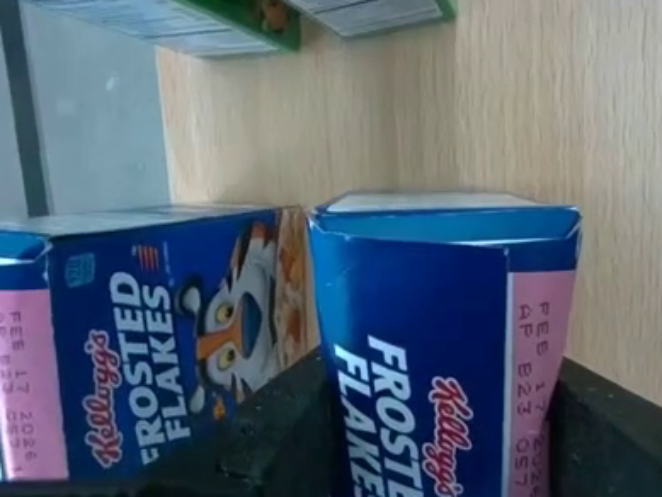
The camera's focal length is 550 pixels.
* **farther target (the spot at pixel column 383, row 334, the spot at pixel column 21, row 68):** spot at pixel column 21, row 68
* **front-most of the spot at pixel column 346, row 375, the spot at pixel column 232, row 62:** spot at pixel column 346, row 375
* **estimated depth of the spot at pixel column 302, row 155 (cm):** 21.9
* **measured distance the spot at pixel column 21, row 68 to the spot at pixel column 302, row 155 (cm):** 159.7
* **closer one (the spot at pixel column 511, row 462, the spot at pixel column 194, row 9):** spot at pixel column 511, row 462
